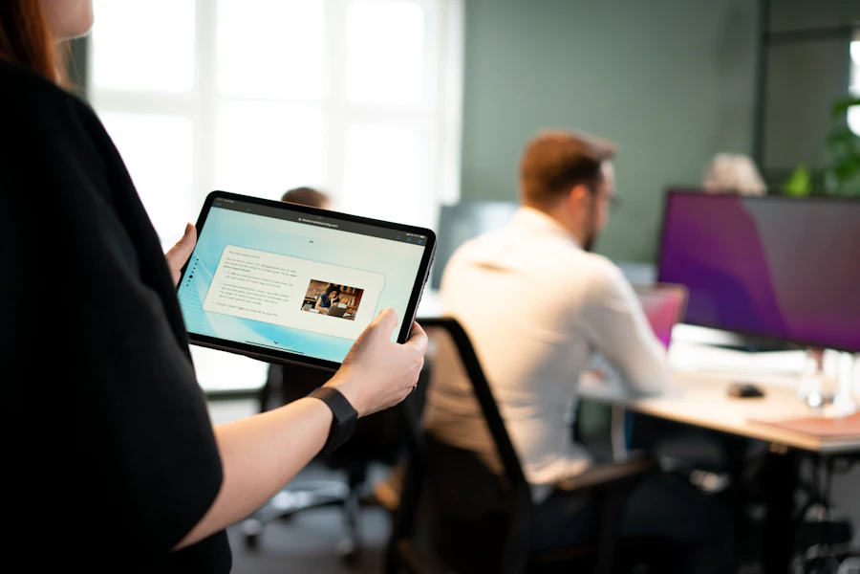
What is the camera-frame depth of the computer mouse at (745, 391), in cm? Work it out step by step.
Edge pixels: (727, 391), (764, 391)
Physical size parallel to the image plane ≈ 9.5 cm
Size in the image = 764 - 727 = 37 px
Focal length ≈ 870 px
Depth = focal length × physical size / size in the image = 870 × 9.5 / 37 = 223.4 cm
